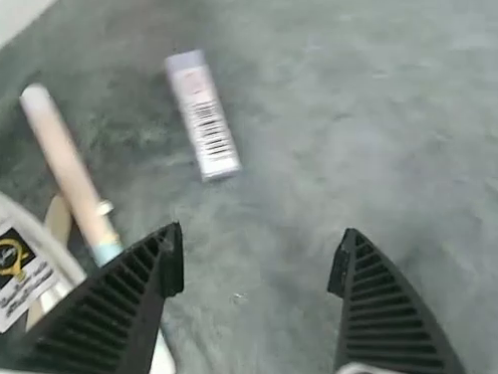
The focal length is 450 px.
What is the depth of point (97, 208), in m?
0.197
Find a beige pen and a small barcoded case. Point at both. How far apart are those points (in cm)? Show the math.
Beige pen: pixel (66, 161), depth ≈ 20.2 cm
Small barcoded case: pixel (204, 116), depth ≈ 20.9 cm
Gap across the image ≈ 6.4 cm
Depth gap = 20.9 - 20.2 = 0.7 cm
Distance = sqrt(gap across the image^2 + depth gap^2) = sqrt(6.4^2 + 0.7^2) = 6.4 cm
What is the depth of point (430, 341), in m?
0.086
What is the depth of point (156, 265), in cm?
11.3
